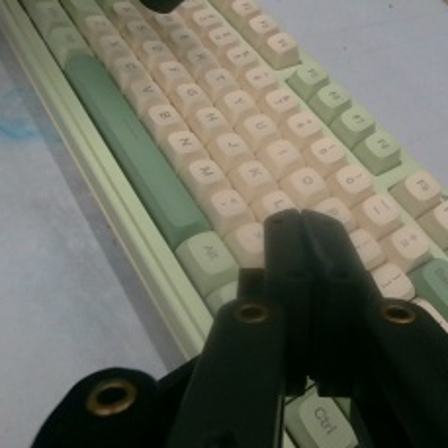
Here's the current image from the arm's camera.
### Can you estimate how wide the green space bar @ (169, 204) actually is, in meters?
Best guess: 0.017 m.

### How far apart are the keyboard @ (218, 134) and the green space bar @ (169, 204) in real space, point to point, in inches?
roughly 1.9 in

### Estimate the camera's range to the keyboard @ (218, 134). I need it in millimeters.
Approximately 198 mm.

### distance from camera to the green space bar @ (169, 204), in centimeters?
Maybe 17.0 cm.

